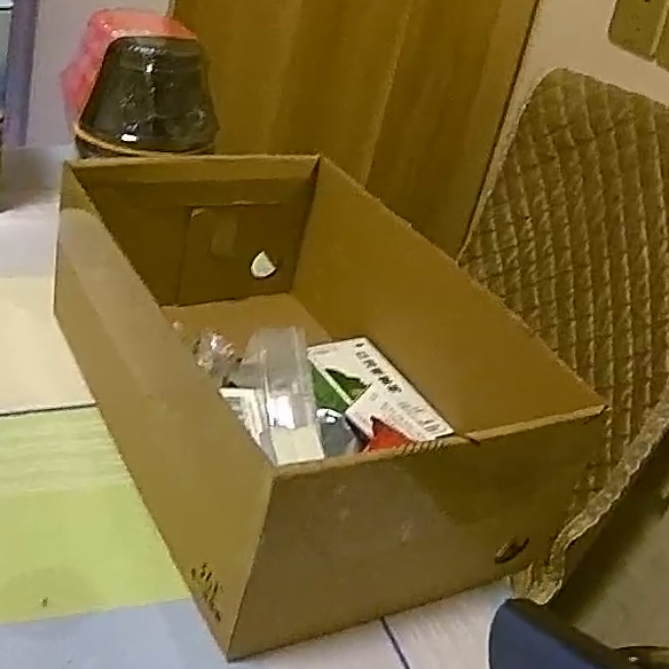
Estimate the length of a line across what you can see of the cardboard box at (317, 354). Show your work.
Actual span ≈ 24.5 cm
Endpoints: (120, 447), (473, 282)
Apparent span = √((473 − 120)² + (447 − 282)²) = 390 px
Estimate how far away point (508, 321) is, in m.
0.493
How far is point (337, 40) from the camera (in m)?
0.952
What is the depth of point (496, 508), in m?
0.438
